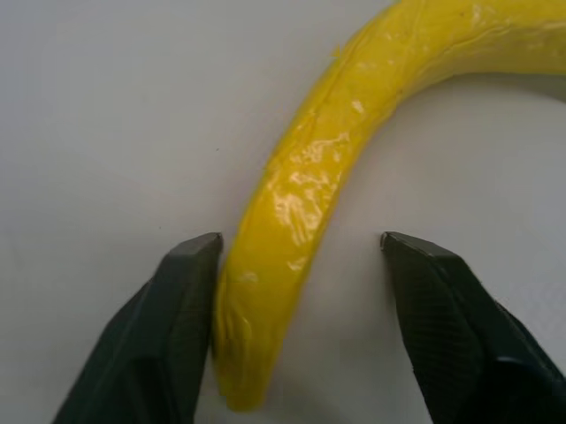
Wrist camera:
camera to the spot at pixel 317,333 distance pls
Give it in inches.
The range from the camera to the spot at pixel 317,333 is 3.9 inches.
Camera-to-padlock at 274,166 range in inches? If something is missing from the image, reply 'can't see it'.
can't see it
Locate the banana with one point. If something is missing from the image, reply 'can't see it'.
292,257
